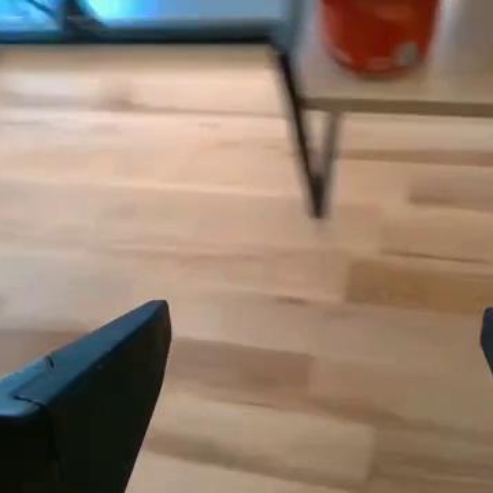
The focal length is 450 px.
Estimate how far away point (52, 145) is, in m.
0.462
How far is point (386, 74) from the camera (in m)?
0.245
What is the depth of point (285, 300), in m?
0.360
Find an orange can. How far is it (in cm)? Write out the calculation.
Location: (375, 29)
Opposite edges: (323, 37), (430, 37)
Size in pixels = 430 − 323 = 107 px
Actual size ≈ 5.6 cm
Distance = focal length × actual size ÷ size in pixels = 450 × 5.6 ÷ 107 = 23.6 cm
